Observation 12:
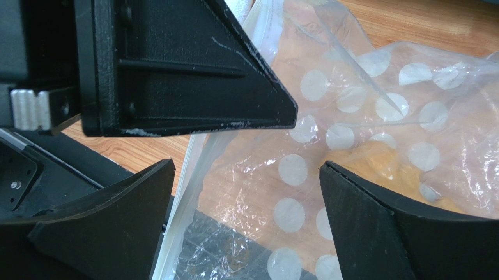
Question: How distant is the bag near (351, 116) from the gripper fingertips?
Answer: 16.6 cm

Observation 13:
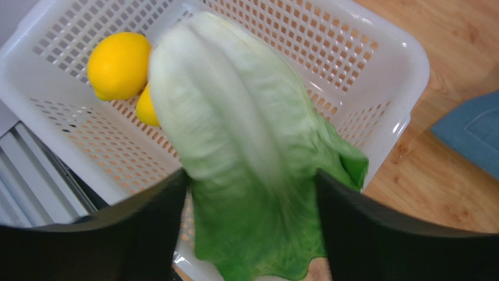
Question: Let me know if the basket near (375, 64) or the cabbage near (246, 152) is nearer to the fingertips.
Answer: The cabbage

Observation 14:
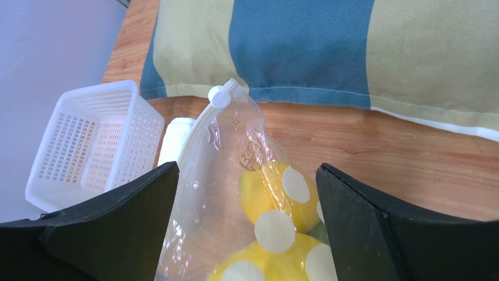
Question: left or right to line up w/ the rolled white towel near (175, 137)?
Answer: Left

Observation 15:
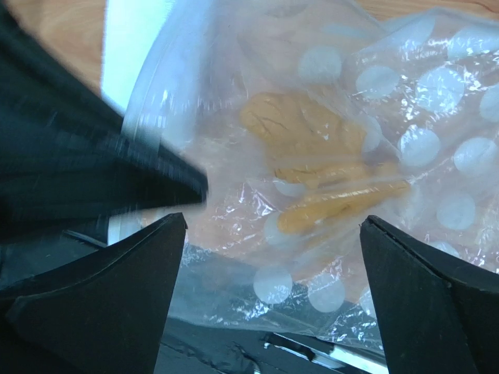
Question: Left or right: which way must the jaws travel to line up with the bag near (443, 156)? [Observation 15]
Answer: Right

